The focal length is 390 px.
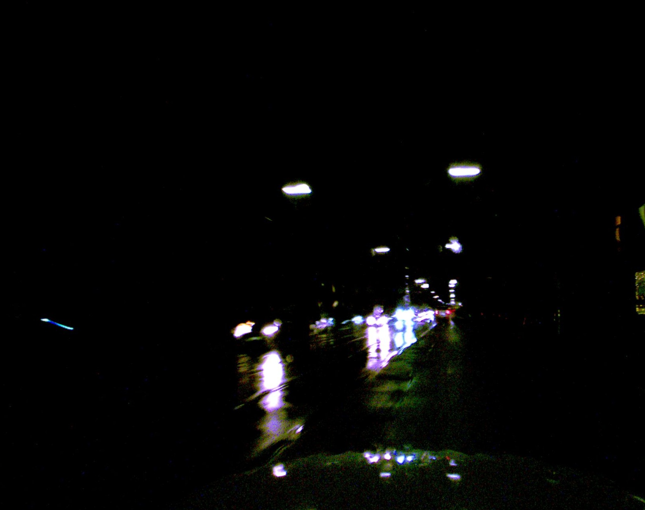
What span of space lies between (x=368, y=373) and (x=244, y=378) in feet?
9.56

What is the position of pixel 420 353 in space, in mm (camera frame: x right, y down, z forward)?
(3454, 3433, 13200)

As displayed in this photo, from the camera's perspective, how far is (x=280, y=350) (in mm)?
17253

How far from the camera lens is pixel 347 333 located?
1607 inches

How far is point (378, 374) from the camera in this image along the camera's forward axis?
8760mm

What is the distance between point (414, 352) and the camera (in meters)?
13.5

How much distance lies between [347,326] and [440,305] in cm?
2071

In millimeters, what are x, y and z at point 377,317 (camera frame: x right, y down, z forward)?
(5395, 6007, 37396)

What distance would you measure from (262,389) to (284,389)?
0.59 meters

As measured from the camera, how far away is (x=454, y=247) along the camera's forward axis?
47229 mm

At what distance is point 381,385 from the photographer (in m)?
7.66

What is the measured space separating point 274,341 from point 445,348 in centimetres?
742

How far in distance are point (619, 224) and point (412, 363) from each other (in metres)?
21.3

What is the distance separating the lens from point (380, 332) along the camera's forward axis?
37170 millimetres

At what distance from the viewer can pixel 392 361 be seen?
10.9 meters

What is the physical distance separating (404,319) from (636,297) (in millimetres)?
35921

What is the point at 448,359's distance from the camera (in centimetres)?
1140

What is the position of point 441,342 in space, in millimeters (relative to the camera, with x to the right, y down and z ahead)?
(5607, 4051, 17446)
